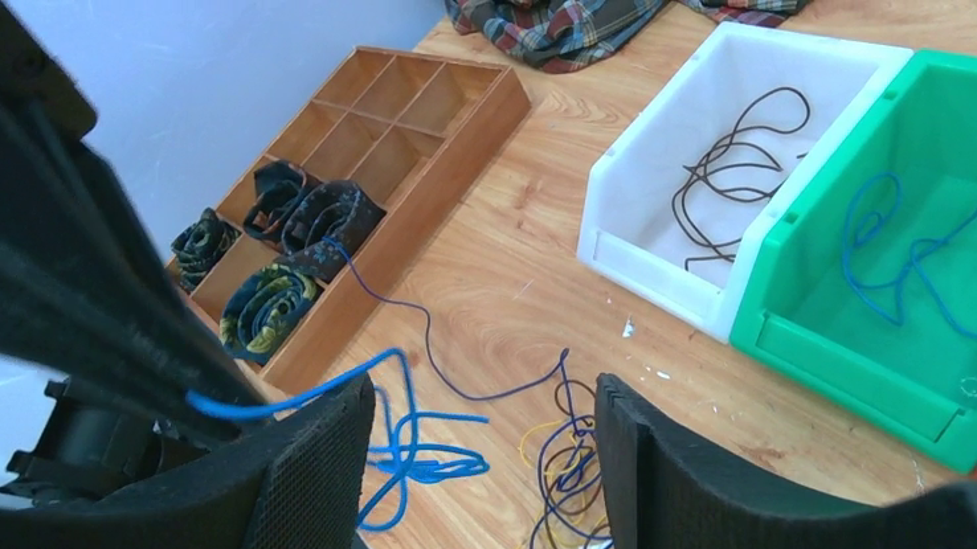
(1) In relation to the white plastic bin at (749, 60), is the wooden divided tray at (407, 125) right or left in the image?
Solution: left
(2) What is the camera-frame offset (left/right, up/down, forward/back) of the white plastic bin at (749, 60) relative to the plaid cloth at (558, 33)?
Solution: 110 millimetres right, 107 millimetres down, 182 millimetres back
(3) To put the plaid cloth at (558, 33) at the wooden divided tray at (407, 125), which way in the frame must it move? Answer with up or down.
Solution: down
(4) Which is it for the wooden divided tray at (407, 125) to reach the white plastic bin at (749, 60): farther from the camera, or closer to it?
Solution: closer
